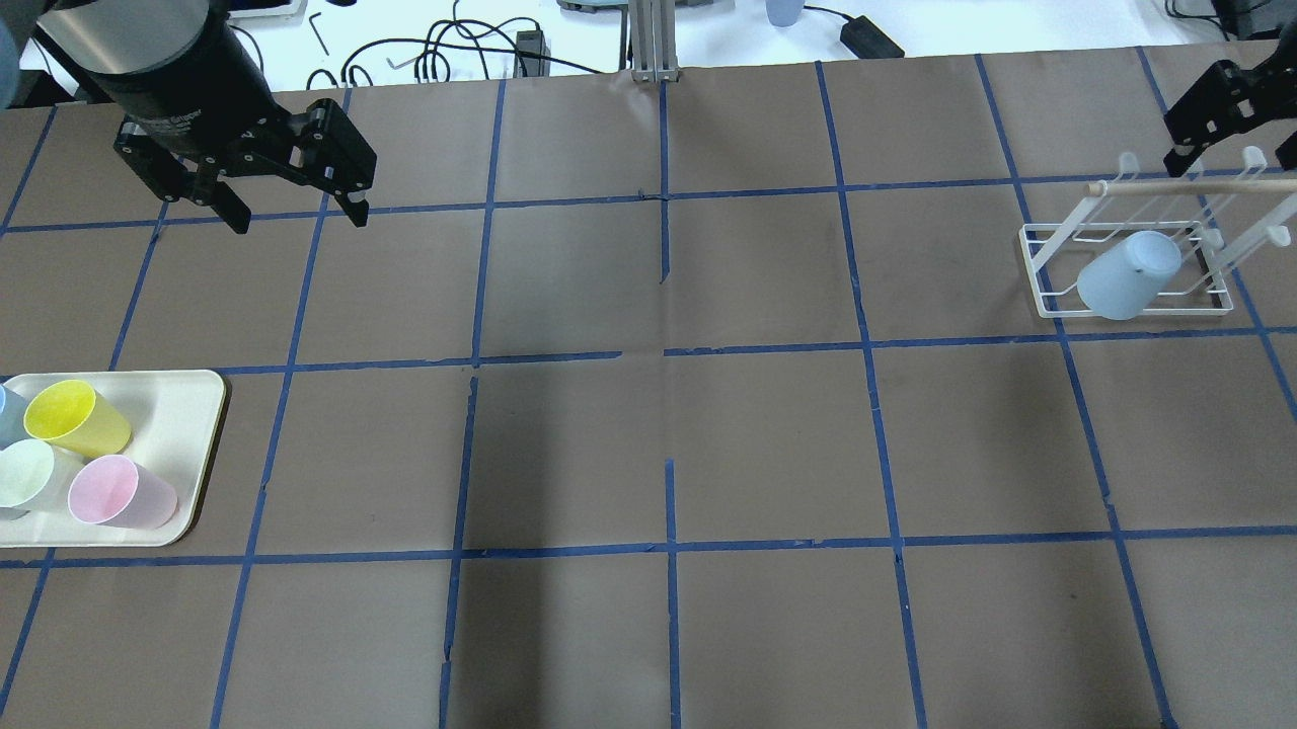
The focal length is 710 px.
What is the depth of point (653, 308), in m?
0.909
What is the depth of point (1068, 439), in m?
0.810
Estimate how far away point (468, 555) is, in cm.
79.6
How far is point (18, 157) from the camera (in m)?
1.087
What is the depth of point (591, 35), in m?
1.227
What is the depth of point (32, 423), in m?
0.804
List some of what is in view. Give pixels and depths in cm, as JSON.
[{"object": "pale green plastic cup", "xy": [32, 473], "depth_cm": 81.5}, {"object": "pink plastic cup", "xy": [116, 492], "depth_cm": 80.7}, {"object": "white wire cup rack", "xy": [1149, 246], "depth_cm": 72.9}, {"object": "blue cup on desk", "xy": [783, 13], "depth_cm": 118.7}, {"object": "yellow plastic cup", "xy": [70, 414], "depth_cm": 84.3}, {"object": "blue plastic cup on tray", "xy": [13, 430], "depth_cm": 81.9}]
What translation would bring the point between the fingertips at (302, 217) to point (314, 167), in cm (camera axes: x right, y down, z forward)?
3.9, -2.0, -6.2
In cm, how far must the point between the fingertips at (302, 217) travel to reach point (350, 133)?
10.5
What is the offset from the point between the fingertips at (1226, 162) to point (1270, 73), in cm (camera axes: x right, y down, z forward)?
-4.3, -3.7, -9.1
